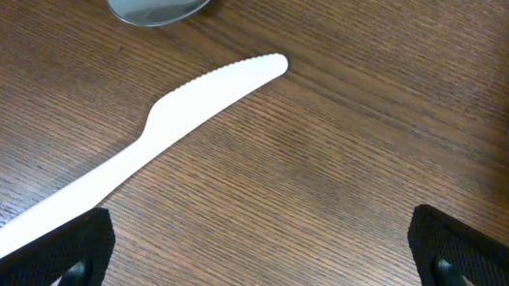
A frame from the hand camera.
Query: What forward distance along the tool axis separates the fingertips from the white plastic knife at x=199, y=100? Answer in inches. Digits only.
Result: 3
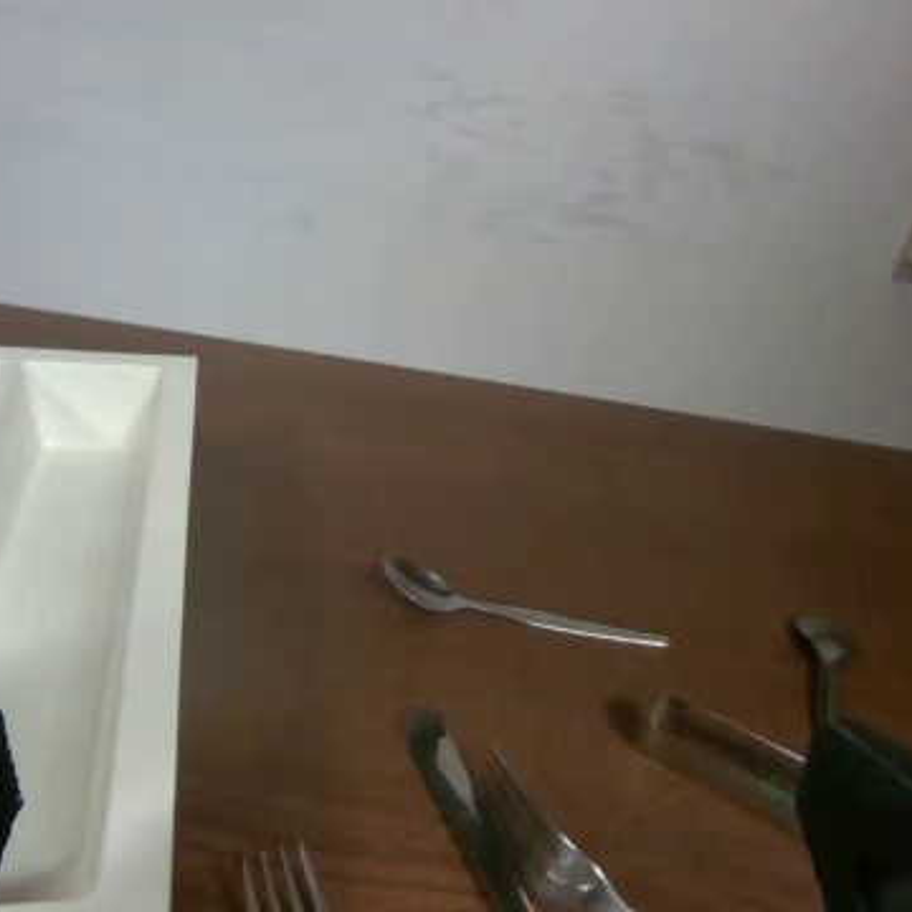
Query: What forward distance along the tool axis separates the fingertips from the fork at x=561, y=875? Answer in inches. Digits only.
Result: 5
